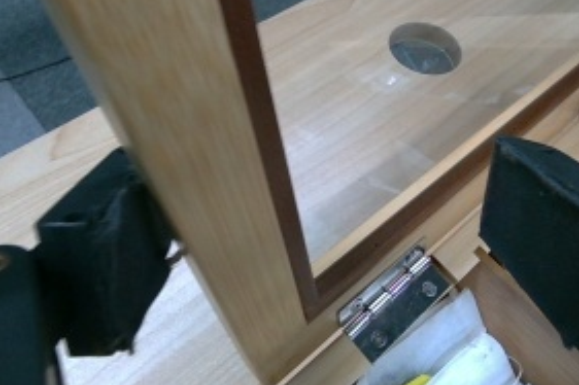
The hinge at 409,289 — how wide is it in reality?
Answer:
Somewhere near 1.8 centimeters.
